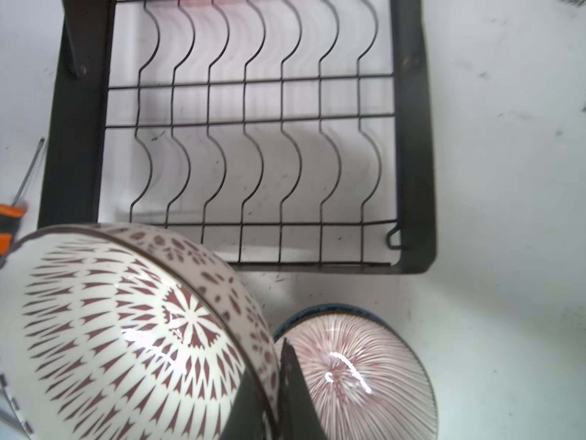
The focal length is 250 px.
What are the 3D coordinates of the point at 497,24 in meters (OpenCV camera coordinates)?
(0.204, -0.184, 0.265)

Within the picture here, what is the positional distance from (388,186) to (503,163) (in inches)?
4.42

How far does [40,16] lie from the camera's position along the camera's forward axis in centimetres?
26.0

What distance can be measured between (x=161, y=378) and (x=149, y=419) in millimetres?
16

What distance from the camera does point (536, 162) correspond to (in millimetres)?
252

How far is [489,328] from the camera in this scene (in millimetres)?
238

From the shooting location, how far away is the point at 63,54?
0.18 metres

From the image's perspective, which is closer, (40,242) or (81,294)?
(40,242)

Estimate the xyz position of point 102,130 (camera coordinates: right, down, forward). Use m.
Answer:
(-0.182, -0.080, 0.218)

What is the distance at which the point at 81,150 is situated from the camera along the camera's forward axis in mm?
200

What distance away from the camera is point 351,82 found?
23.6 cm

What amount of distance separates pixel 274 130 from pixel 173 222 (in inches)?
4.98

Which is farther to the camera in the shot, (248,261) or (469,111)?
(469,111)

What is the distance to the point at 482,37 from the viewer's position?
263 mm

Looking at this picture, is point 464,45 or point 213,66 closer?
point 213,66

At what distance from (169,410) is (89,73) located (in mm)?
256

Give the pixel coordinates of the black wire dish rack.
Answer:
[413,152]

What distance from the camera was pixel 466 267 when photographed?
24.2cm
